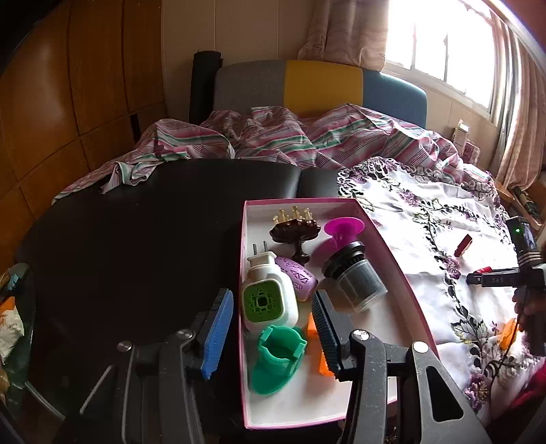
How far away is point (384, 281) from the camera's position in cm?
24.2

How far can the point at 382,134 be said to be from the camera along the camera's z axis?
0.592 meters

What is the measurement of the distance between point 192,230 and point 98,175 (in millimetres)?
576

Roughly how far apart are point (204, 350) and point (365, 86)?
1.123 m

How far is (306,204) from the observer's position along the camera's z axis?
333 millimetres

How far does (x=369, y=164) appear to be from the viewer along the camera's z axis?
482mm

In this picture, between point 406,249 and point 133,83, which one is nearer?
point 406,249

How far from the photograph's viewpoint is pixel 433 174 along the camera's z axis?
50.4cm

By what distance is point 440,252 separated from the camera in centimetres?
29.5

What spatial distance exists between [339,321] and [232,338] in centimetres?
14.9

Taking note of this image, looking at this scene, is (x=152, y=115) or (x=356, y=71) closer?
(x=356, y=71)

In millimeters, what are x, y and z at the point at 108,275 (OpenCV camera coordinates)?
(-254, 57, 251)

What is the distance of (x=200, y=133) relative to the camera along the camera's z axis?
2.038ft

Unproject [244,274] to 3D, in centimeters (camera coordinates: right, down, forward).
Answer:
(-3.1, 4.0, 23.8)

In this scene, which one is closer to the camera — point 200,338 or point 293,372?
point 200,338

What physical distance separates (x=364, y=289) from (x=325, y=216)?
0.560ft

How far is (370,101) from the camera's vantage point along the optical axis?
2.492 feet

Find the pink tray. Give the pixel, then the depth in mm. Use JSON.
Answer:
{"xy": [402, 310], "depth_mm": 205}
